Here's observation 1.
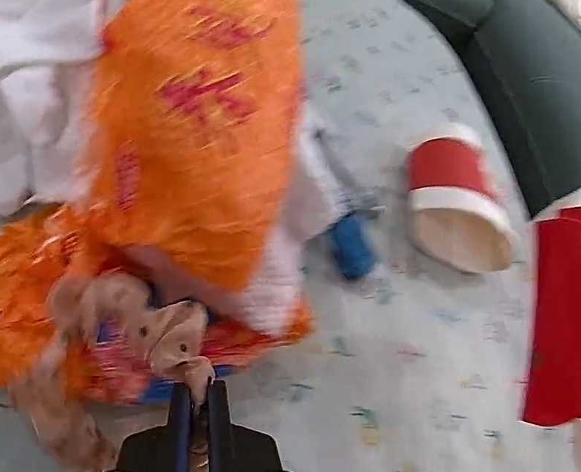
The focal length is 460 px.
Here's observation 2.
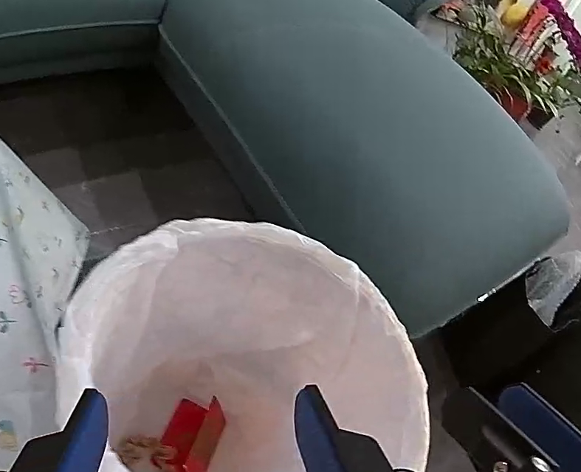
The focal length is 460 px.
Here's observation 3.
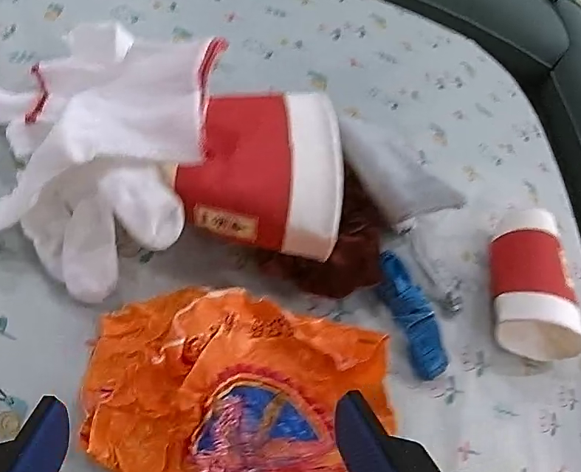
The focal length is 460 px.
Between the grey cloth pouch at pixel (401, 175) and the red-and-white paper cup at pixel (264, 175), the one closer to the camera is the red-and-white paper cup.
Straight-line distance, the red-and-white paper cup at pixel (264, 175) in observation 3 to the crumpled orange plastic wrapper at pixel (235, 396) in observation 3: 9.0 cm.
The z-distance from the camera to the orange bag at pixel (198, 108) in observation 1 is 15.1 cm.
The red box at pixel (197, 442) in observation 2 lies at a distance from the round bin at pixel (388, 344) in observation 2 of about 23.1 cm.
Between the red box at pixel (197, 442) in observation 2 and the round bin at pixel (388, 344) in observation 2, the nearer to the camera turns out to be the round bin.
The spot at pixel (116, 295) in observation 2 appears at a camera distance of 24.8 cm.
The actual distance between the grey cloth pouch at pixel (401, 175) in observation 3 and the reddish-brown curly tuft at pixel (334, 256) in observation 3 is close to 5.8 cm.
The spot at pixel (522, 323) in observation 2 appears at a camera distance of 81.6 cm.
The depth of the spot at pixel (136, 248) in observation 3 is 20.1 cm.
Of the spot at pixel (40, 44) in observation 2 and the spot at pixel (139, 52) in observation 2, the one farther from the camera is the spot at pixel (139, 52) in observation 2.
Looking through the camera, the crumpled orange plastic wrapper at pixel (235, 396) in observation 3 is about 16.8 cm away.
